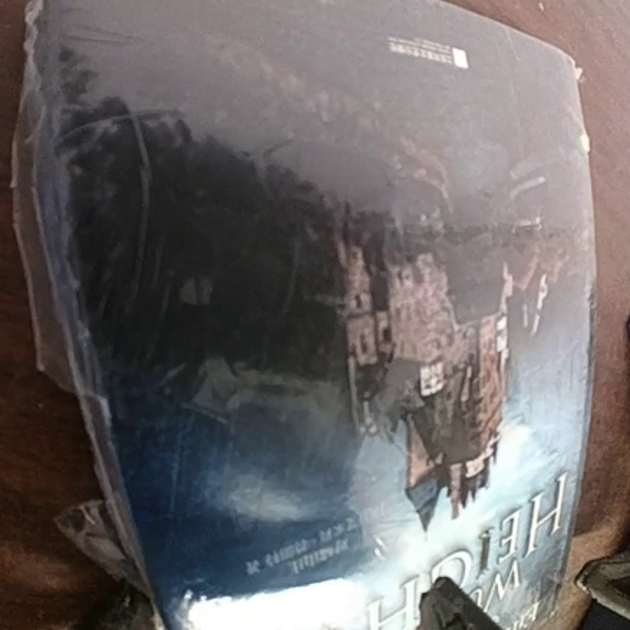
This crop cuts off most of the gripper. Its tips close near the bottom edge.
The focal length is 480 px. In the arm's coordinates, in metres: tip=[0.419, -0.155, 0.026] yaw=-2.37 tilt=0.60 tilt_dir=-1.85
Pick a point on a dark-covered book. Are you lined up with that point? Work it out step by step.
Dark-covered book: at (309, 257)
Going straight down, the gripper lands at: (287, 605)
Offset right in the image ~ 0.000 m
Offset up in the image ~ 0.070 m
Image right, in the arm's axes = (cos(yaw), sin(yaw)) = (cos(-2.37), sin(-2.37)) = (-0.717, -0.697)
Image up, in the arm's axes = (-sin(yaw), cos(yaw)) = (0.697, -0.717)
Move = offset right * image right + offset up * image up = 0.000 * (-0.717, -0.697) + 0.070 * (0.697, -0.717) = (0.049, -0.050) m
New position = tip + move = (0.419, -0.155) + (0.049, -0.050) = (0.468, -0.205) m
Distance to move = sqrt(0.049**2 + (-0.050)**2) = 0.070 m
Lined up (within 0.02 m)? 0.070 >= 0.02, so no
